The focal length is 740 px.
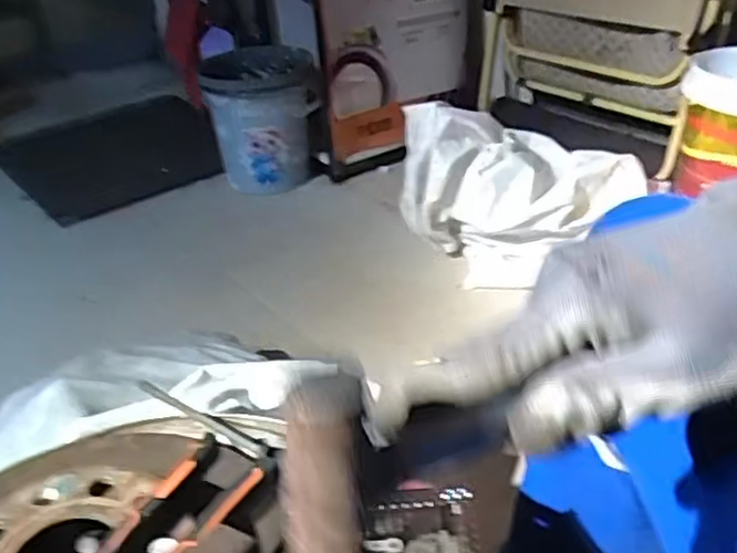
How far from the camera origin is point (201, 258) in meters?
1.442

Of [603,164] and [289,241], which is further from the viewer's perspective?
[289,241]

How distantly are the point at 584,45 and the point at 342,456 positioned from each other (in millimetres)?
1500

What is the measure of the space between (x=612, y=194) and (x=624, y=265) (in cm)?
113.9

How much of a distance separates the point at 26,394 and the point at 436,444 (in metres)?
0.729

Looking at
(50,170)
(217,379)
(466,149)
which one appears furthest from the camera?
(50,170)

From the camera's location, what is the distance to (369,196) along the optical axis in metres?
1.694

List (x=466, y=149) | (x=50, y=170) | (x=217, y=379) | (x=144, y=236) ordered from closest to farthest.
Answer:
1. (x=217, y=379)
2. (x=466, y=149)
3. (x=144, y=236)
4. (x=50, y=170)

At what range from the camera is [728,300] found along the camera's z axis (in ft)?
0.788

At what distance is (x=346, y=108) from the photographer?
168.9cm

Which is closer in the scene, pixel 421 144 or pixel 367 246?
pixel 421 144

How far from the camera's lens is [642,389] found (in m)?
0.239

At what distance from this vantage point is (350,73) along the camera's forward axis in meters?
1.631

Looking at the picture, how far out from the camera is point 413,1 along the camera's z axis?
164.6 centimetres

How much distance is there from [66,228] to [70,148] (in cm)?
42.7

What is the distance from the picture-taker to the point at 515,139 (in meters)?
1.325

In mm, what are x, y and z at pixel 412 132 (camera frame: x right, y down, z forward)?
(77, -254, 1307)

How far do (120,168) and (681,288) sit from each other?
1.717m

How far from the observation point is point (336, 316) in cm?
126.2

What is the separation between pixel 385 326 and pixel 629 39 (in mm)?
764

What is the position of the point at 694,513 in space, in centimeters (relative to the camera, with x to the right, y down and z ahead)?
(18.1, 13.2, 41.3)

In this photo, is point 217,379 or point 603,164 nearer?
point 217,379

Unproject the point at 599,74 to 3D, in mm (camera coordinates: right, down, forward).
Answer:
(477, -418, 1540)
